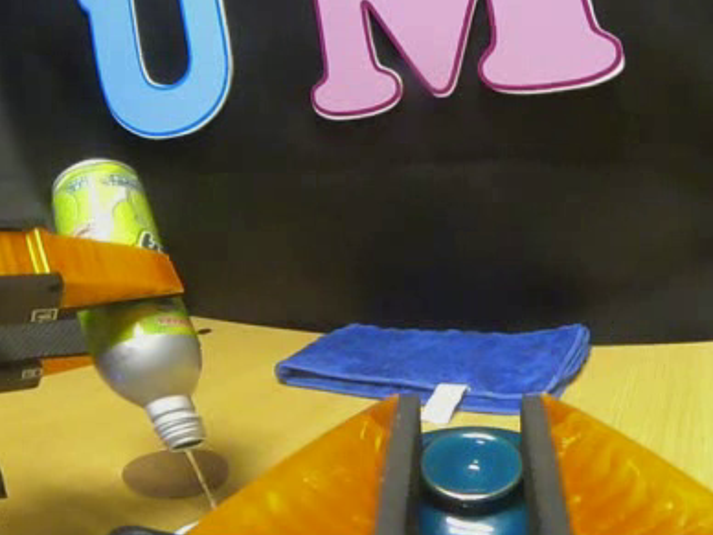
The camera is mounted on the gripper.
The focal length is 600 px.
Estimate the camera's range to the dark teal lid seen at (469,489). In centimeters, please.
Roughly 11 cm.
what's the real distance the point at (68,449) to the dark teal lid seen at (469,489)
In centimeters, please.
Roughly 61 cm.
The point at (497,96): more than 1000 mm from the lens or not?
Nope.
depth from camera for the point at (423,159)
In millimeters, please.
Roughly 705 mm.
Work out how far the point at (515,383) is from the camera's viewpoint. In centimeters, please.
Roughly 62 cm.
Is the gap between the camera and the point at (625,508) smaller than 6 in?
Yep.
